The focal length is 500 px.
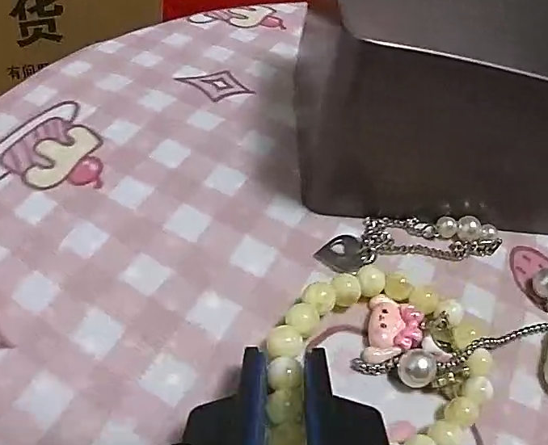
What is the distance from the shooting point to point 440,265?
0.541ft

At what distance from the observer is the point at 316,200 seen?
0.557ft

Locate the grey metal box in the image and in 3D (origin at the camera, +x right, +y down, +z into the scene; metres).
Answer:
(475, 145), at (0.064, -0.025, 0.149)

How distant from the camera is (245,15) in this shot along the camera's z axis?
26.5 cm

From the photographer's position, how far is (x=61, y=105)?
19.5 centimetres

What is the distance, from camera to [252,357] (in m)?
0.11

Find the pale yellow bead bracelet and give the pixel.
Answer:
(382,363)

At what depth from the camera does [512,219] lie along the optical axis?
0.576 ft

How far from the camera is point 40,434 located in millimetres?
109

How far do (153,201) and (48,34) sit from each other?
818mm

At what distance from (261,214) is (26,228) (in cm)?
8.0

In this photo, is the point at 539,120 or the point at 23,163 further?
the point at 23,163

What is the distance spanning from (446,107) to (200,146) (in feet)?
0.30

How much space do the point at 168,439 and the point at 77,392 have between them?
27 mm

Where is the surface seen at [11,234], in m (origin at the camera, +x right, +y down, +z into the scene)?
(-0.086, 0.003, 0.149)

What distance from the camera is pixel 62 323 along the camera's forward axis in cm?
13.2

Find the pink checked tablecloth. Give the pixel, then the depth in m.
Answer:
[55,307], 0.135 m

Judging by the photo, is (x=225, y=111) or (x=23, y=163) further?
(x=225, y=111)

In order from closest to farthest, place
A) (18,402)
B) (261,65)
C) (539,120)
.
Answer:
1. (18,402)
2. (539,120)
3. (261,65)

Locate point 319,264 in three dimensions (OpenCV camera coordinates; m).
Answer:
(0.015, 0.013, 0.159)
